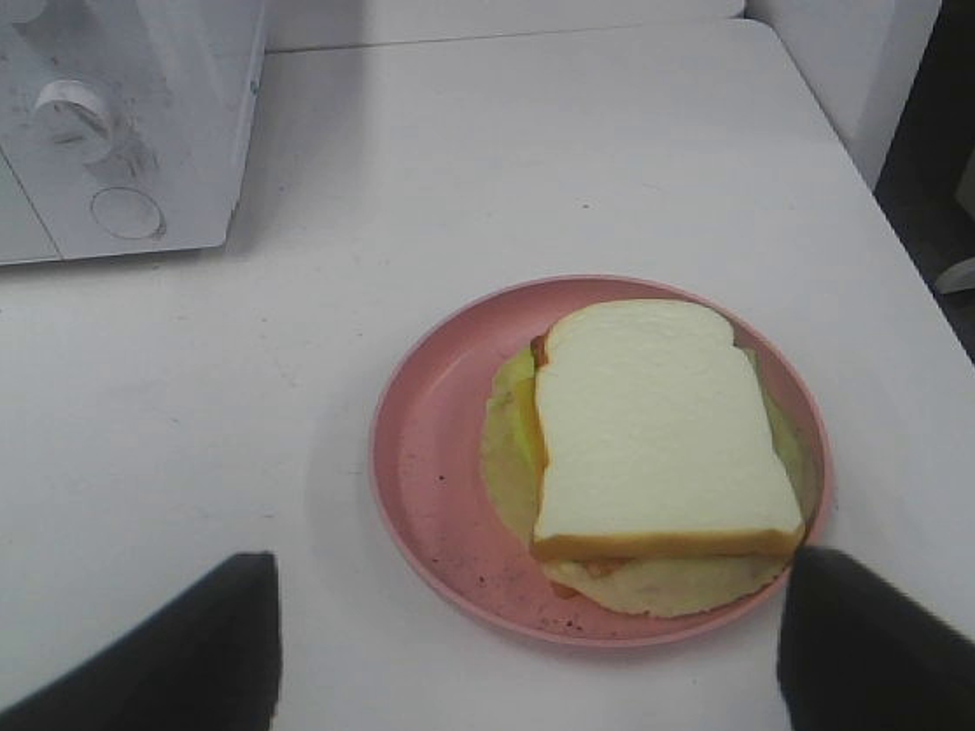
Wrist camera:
Quick one: is the sandwich under 7 cm wide? Answer in JSON.
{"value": false}
need width of the round button at x=123, y=210
(Unit: centimetres) Answer in JSON.
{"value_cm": 3.6}
Give the depth of the sandwich relative to the camera. (Unit: centimetres) Answer in JSON.
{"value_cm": 36.6}
Which is further into the scene, the round button at x=123, y=210 or the pink plate? Answer in JSON.
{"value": "round button"}
